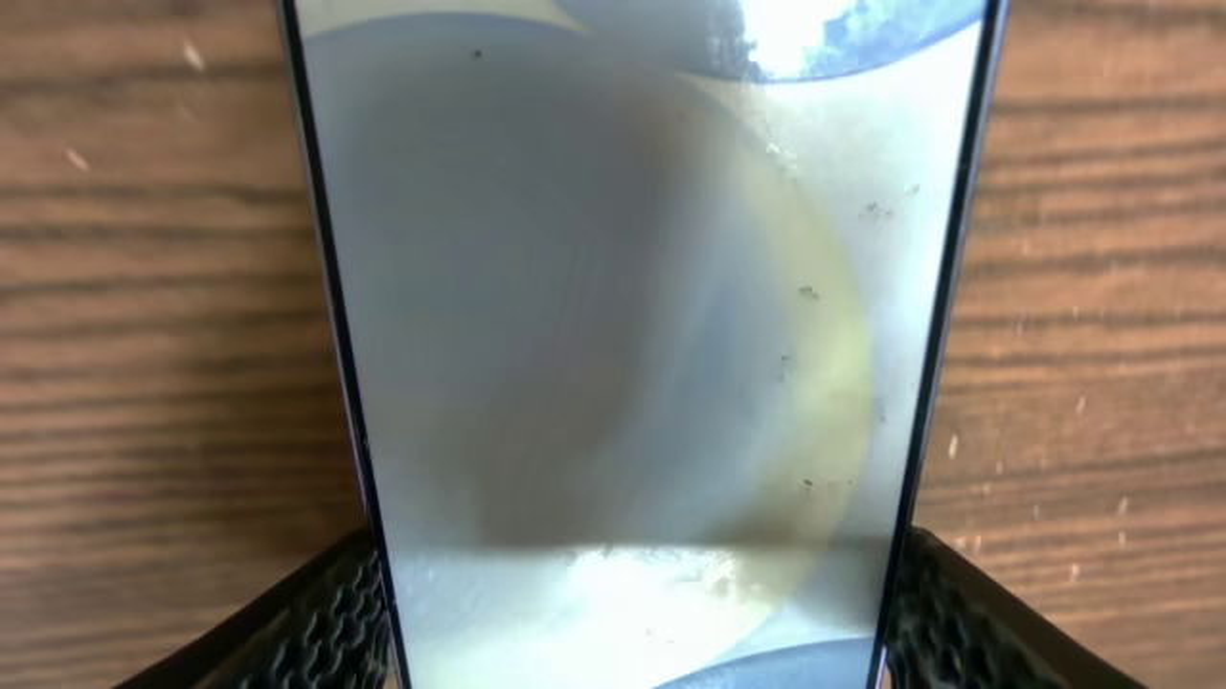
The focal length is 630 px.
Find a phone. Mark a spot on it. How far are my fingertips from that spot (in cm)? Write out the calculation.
Where the fingertips would meet: at (608, 566), depth: about 9.5 cm
Phone: at (640, 188), depth: about 7.8 cm
Forward = object depth - fingertip depth = 7.8 - 9.5 = -1.7 cm
Right of the fingertips: about 0.4 cm
Down from the fingertips: about -5.3 cm
Total distance = sqrt(forward^2 + right^2 + down^2) = sqrt((-1.7)^2 + 0.4^2 + (-5.3)^2) = 5.6 cm
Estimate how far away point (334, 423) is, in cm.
8.8
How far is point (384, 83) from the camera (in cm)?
7.3
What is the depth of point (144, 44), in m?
0.07
